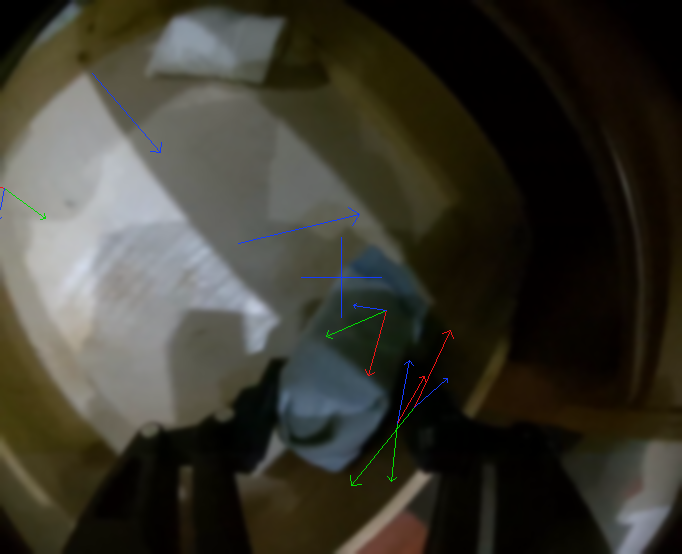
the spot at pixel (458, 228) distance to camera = 0.206 m
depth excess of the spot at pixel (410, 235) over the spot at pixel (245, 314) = 0.047 m
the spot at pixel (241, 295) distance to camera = 0.143 m
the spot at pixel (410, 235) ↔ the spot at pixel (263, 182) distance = 0.113 m
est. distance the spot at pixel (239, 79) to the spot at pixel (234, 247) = 0.139 m
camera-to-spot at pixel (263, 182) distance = 0.150 m
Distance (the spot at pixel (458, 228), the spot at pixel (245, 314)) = 0.184 m
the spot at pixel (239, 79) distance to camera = 0.142 m
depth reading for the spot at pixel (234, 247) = 0.143 m
